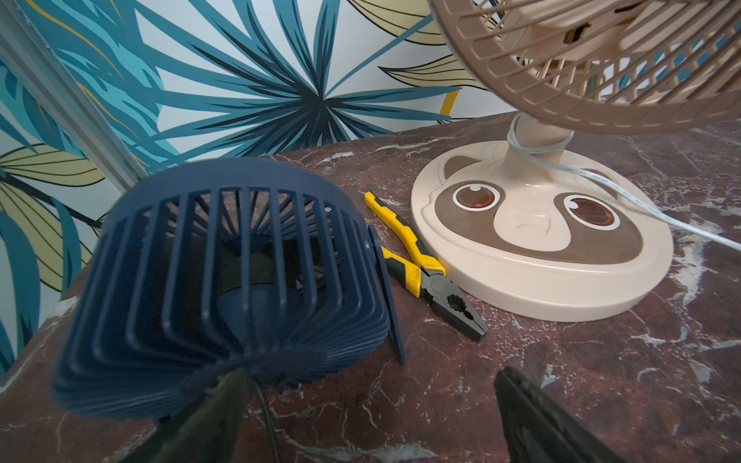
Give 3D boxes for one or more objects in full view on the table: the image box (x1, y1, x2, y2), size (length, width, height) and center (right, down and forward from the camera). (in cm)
yellow black pliers: [365, 191, 488, 341]; [12.4, 3.4, 1.7]; [4.1, 3.6, 21.8] cm

